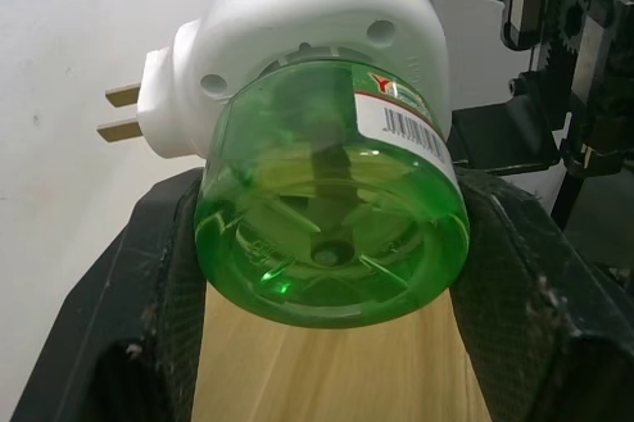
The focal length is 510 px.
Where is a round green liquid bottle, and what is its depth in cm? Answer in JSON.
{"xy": [333, 221], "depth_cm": 7.4}
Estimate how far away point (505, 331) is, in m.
0.067
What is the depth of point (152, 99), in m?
0.106
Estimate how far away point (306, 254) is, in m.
0.079
